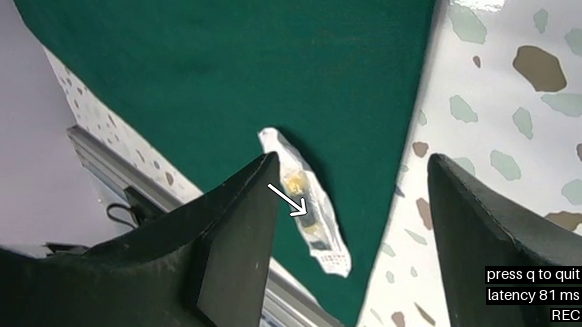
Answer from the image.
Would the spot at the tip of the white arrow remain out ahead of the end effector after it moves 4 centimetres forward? yes
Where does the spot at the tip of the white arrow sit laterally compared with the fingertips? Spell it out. left four centimetres
